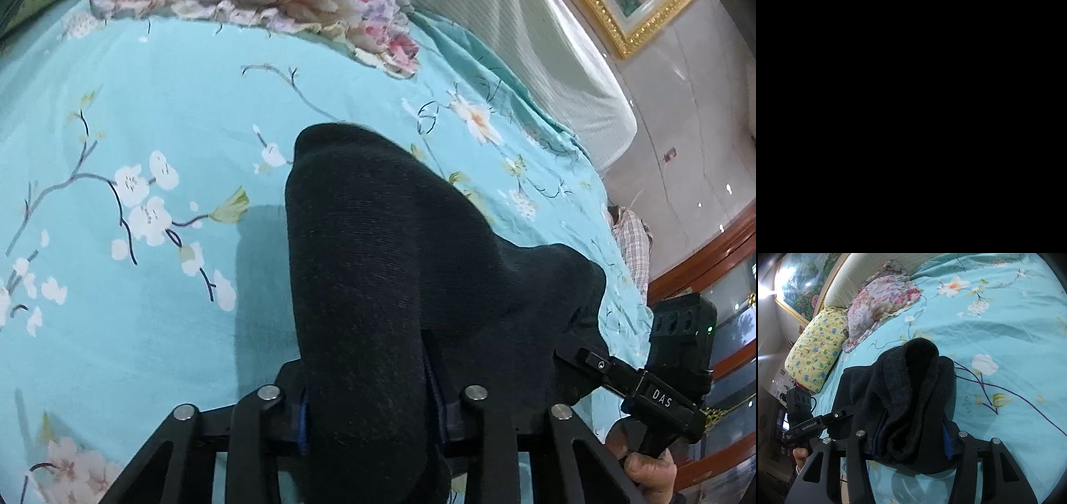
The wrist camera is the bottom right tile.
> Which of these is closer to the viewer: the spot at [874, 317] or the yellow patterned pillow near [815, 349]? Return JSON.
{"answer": "spot at [874, 317]"}
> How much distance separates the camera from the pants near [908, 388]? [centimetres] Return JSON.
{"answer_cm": 9.1}
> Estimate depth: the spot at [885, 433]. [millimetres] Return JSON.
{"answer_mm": 83}
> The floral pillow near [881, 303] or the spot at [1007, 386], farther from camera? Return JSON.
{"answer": "floral pillow near [881, 303]"}
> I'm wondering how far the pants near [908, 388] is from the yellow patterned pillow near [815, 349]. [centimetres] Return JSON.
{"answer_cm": 68.9}
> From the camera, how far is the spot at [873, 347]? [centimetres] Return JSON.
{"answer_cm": 36.0}
